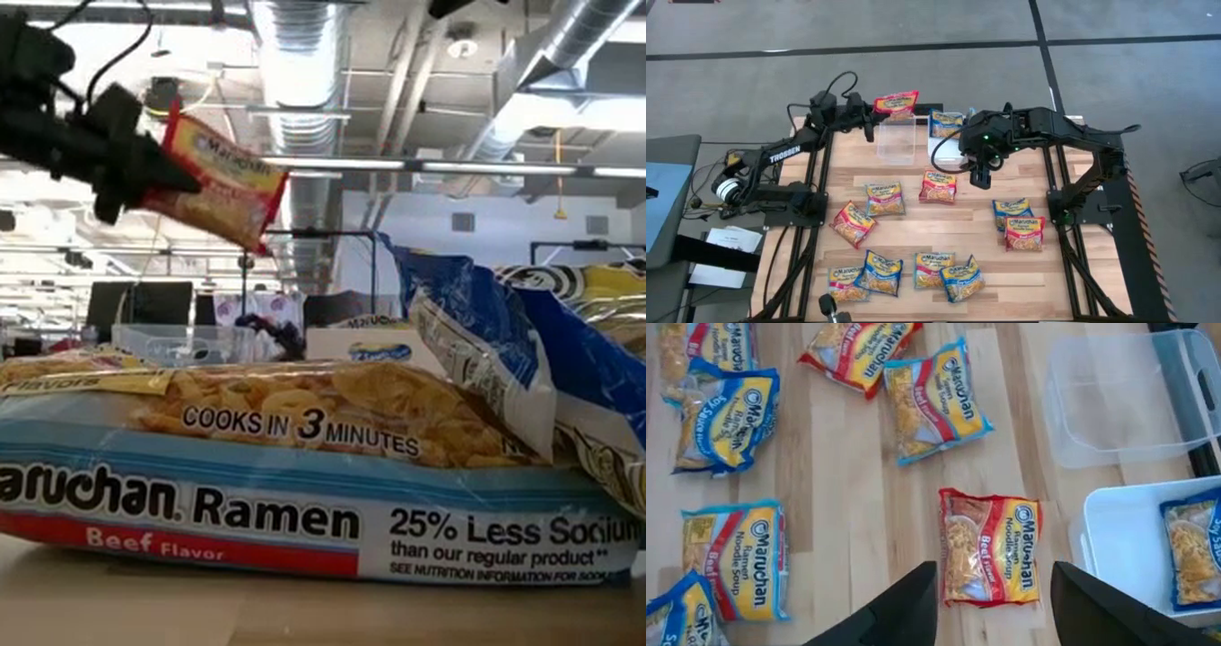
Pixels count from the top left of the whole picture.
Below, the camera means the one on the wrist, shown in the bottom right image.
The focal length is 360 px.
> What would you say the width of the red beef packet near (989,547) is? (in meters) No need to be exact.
0.10 m
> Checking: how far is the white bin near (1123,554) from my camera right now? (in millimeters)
430 mm
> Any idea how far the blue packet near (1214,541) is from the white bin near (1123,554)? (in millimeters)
93 mm
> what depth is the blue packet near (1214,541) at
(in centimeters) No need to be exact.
38 cm
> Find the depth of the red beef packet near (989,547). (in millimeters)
400 mm
